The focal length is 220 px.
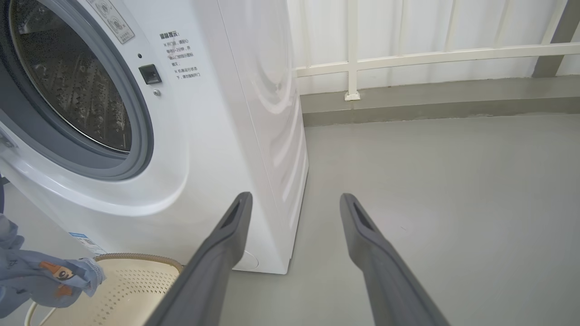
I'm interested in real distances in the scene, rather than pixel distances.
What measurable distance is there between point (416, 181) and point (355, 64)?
0.570m

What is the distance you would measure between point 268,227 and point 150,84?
26.0cm

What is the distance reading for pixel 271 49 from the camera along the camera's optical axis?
394 millimetres

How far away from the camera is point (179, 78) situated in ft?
0.786

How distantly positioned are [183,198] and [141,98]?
6.45 inches

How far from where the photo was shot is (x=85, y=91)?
0.517 meters

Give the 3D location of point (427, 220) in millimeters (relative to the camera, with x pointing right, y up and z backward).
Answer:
(318, -139, -507)

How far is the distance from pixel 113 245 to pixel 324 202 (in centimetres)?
54.6

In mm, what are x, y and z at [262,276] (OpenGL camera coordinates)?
(-59, -250, -472)

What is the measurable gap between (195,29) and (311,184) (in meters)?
0.544

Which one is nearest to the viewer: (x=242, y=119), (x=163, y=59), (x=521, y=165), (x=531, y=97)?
(x=163, y=59)

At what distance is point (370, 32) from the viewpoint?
915 mm

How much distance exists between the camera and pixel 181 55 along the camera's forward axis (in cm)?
22.4

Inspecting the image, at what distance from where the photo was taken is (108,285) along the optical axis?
47.4cm

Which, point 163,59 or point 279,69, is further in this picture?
point 279,69

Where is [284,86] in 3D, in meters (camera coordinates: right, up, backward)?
(-0.011, 0.157, -0.469)

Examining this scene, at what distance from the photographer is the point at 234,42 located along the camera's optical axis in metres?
0.267

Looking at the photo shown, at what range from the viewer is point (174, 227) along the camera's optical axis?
42.1 cm

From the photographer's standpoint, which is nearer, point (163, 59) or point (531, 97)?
point (163, 59)

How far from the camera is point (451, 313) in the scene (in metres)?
0.349

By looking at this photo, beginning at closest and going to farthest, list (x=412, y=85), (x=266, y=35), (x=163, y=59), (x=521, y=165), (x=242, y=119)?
(x=163, y=59), (x=242, y=119), (x=266, y=35), (x=521, y=165), (x=412, y=85)

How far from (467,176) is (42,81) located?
1.006 m
